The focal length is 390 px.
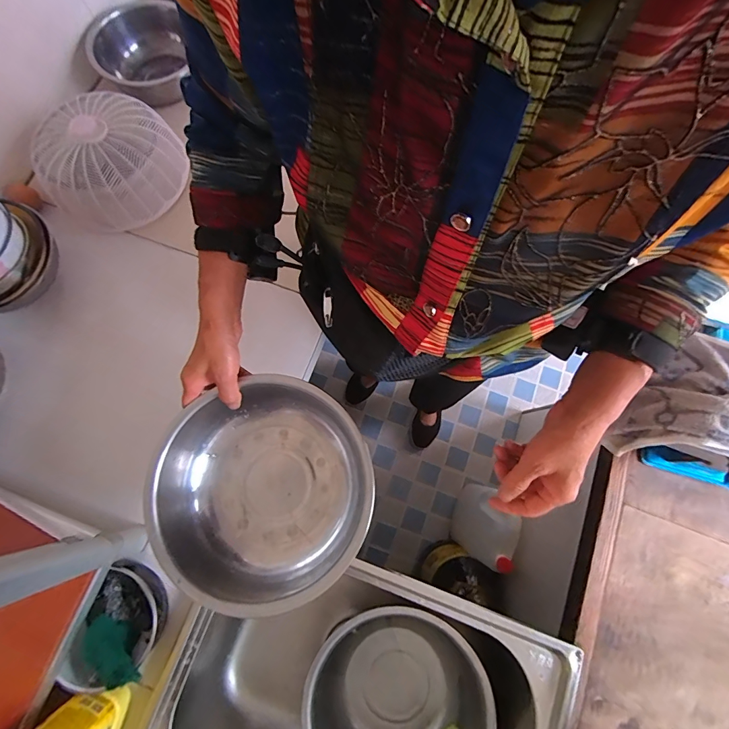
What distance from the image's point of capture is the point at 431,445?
1.261m

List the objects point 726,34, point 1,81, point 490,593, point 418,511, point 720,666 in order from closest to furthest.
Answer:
point 726,34
point 720,666
point 1,81
point 490,593
point 418,511

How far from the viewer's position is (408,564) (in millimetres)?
1193

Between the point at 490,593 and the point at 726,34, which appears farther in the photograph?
the point at 490,593

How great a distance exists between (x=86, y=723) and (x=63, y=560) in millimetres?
205

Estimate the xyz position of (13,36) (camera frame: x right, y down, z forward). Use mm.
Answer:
(-573, -537, 637)

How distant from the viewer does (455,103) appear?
0.175 metres

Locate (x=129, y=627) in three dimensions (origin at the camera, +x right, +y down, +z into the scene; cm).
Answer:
(-31.1, 34.8, 51.6)

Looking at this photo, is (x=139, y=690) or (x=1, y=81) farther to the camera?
(x=1, y=81)

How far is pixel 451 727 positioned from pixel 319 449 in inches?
21.07

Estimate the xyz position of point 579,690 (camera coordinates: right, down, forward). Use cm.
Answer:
(28.5, 43.3, 51.7)

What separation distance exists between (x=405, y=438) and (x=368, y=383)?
217mm

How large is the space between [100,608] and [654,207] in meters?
0.685

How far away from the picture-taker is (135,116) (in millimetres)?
639

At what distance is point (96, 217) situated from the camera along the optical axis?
65.1 centimetres

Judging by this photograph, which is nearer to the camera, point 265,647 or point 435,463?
point 265,647

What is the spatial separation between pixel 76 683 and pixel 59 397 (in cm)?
42.2

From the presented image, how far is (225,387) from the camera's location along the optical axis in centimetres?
43.4

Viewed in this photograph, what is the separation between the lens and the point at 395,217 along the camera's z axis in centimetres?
24.2

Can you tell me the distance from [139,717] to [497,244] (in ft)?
2.312

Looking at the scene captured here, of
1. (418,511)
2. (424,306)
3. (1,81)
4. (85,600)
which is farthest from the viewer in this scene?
(418,511)

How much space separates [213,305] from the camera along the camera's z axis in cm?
41.1

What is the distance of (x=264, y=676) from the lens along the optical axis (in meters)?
0.667
